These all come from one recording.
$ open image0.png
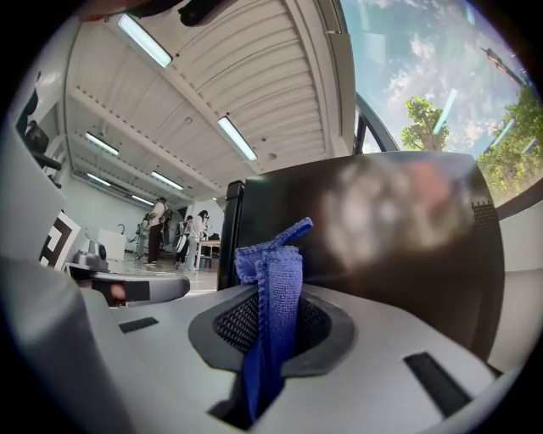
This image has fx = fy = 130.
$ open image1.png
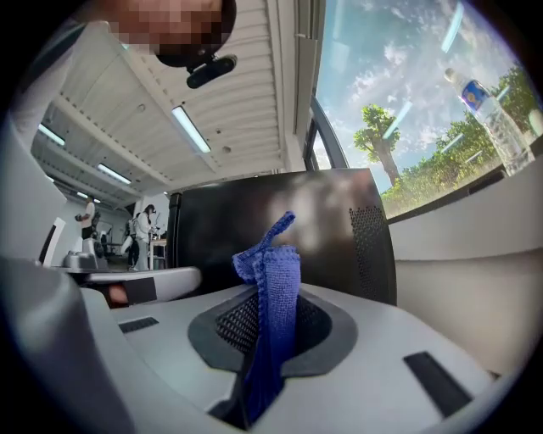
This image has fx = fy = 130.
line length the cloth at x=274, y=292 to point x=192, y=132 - 3.02 meters
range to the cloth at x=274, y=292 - 0.08 meters
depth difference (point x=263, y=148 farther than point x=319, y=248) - 3.08 meters
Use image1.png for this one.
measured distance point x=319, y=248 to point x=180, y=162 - 4.42 meters
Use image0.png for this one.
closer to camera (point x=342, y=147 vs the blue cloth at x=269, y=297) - The blue cloth at x=269, y=297
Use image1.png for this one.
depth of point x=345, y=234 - 0.13 meters
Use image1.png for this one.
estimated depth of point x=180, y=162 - 3.10 meters
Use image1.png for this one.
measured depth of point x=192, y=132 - 1.97 meters
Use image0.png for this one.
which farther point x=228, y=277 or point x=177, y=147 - Point x=177, y=147
